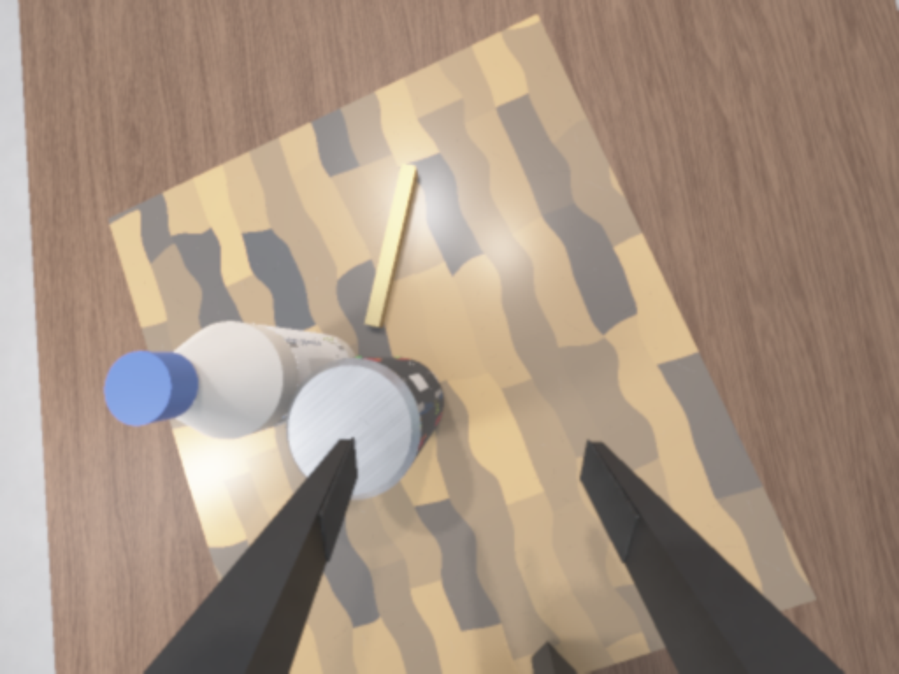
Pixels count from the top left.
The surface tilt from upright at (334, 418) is 90°.
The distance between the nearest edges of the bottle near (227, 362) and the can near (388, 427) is 5 mm.
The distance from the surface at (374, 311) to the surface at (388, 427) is 130 mm.
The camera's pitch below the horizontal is 83°.
